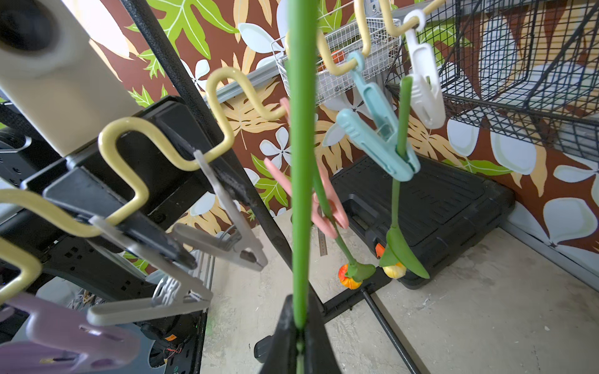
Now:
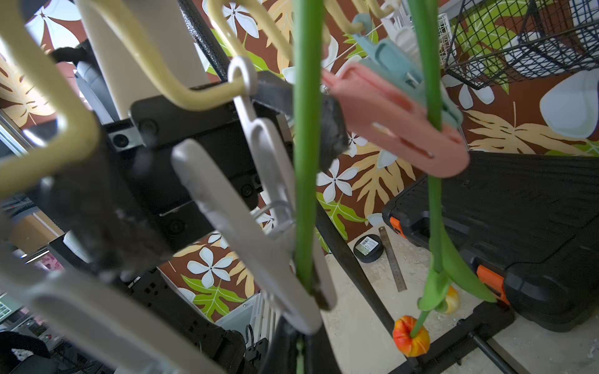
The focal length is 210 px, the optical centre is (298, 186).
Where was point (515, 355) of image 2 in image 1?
[385, 303]
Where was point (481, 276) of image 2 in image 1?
[377, 251]
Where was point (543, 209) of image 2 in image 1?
[426, 207]
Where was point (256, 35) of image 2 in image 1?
out of view
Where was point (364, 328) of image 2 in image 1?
[289, 283]
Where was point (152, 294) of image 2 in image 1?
[75, 259]
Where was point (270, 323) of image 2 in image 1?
[208, 277]
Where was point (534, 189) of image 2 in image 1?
[426, 190]
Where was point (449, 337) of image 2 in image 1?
[347, 292]
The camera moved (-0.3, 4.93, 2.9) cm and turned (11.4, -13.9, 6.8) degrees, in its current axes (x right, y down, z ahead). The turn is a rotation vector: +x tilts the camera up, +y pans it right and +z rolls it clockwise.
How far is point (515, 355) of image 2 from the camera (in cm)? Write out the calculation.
In image 1: (385, 303)
Lens distortion: small, but non-square pixels can throw off triangulation
Depth by eye ≈ 28.1 cm
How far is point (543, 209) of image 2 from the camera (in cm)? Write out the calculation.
In image 1: (426, 207)
Lens distortion: small
Corrected for the turn = (426, 207) rotated by (-11.4, 13.9, -6.8) degrees = (522, 237)
Disparity in y = 237 − 209 = 28 px
Pixels from centre = 237 − 186 = 51 px
Depth = (focal length × move down − pixels from centre × move ahead) ÷ disparity = (210 × 4.93 − 51 × 2.9) ÷ 28 = (1035.3 − 147.9) ÷ 28 = 887.4 ÷ 28 = 31.7 cm
